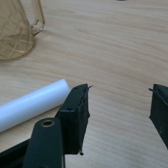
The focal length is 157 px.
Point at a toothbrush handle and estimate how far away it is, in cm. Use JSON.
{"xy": [8, 112], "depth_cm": 15.5}
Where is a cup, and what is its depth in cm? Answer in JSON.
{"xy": [1, 26], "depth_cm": 19.0}
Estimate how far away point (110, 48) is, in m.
0.238
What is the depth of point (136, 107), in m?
0.174
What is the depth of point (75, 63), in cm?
22.1
